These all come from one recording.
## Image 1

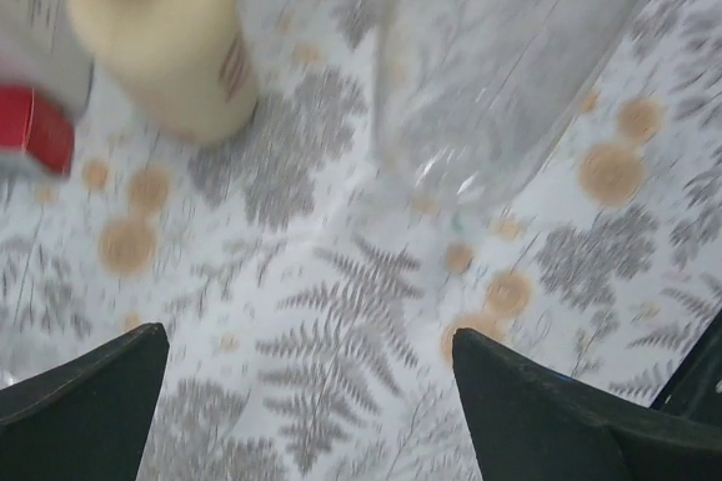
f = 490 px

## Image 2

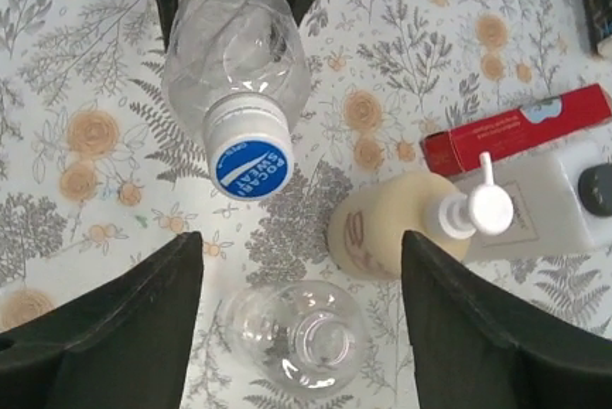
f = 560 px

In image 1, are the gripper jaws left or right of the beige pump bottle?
right
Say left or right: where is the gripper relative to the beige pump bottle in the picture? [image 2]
left
